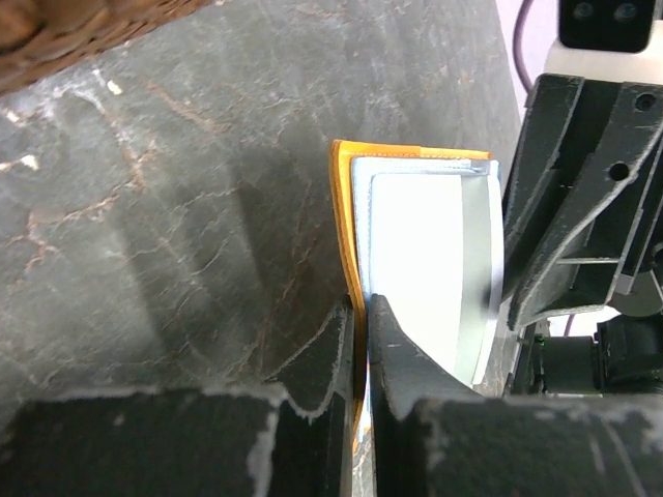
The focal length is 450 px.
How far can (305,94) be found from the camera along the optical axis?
19.6 cm

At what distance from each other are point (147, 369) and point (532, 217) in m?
0.152

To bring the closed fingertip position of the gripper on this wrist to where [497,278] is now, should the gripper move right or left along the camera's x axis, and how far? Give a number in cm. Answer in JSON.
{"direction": "right", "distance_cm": 5.1}

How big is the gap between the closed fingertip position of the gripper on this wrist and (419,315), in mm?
20

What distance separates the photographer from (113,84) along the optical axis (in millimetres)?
124

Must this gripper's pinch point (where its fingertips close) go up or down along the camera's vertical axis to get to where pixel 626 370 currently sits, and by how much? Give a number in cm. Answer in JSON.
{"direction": "down", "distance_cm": 9.6}

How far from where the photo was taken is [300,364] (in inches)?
3.57

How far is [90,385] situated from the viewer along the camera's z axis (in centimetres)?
11.0

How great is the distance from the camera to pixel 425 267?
0.151 meters

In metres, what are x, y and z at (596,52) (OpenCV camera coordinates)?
(0.128, -0.095, 0.206)

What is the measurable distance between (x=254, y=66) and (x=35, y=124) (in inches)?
3.32

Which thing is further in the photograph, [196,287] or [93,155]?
[196,287]

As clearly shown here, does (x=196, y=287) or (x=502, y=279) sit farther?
(x=502, y=279)

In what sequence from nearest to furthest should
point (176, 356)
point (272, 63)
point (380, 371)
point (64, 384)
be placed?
point (380, 371) → point (64, 384) → point (176, 356) → point (272, 63)

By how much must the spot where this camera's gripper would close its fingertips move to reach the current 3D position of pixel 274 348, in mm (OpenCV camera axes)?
(-31, 16, 12)

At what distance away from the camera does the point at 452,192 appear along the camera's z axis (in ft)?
0.512

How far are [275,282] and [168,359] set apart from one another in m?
0.049

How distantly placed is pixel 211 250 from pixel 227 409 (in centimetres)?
11.4

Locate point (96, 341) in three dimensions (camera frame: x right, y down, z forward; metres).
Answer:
(-0.057, 0.022, 0.113)

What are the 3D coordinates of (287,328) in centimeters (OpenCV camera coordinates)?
(-1.6, 3.0, 16.9)

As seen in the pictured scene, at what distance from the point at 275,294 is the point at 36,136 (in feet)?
0.281

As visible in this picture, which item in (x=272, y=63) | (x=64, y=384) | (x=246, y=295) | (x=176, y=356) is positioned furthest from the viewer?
(x=272, y=63)

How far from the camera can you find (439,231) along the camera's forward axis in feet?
0.505

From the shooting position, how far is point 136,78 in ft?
0.426

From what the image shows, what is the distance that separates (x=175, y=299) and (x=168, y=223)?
0.87 inches

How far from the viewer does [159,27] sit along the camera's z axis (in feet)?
0.454

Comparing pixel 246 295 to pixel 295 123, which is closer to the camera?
pixel 246 295
